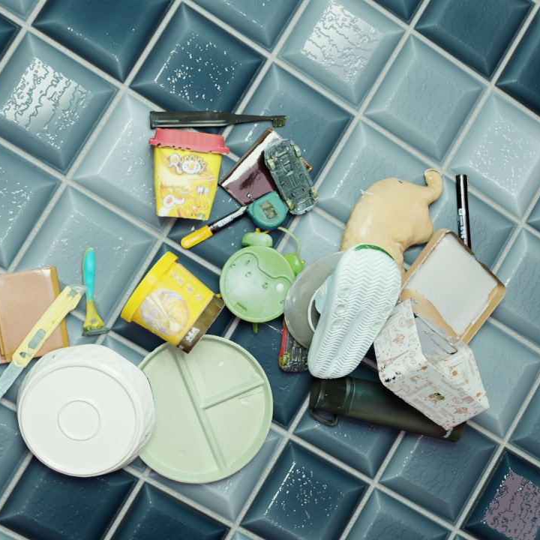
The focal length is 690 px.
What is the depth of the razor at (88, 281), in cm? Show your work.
Edge pixels: (92, 247), (91, 335)
Physical size across the line of sight ~ 13.2 cm
Size in pixels = sqrt((92 - 91)**2 + (335 - 247)**2) = 88 px
Depth = focal length * physical size / size in pixels = 690 * 13.2 / 88 = 103.5 cm
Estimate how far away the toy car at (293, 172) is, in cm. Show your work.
Edge pixels: (275, 140), (308, 211)
Physical size across the line of sight ~ 12.1 cm
Size in pixels = sqrt((308 - 275)**2 + (211 - 140)**2) = 78 px
Depth = focal length * physical size / size in pixels = 690 * 12.1 / 78 = 107.0 cm
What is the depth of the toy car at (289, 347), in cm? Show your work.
Edge pixels: (285, 323), (283, 371)
Physical size across the line of sight ~ 7.5 cm
Size in pixels = sqrt((285 - 283)**2 + (371 - 323)**2) = 48 px
Depth = focal length * physical size / size in pixels = 690 * 7.5 / 48 = 107.8 cm
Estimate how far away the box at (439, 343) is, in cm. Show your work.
Edge pixels: (494, 274), (402, 400)
Physical size across the line of sight ~ 23.8 cm
Size in pixels = sqrt((494 - 402)**2 + (400 - 274)**2) = 156 px
Depth = focal length * physical size / size in pixels = 690 * 23.8 / 156 = 105.3 cm
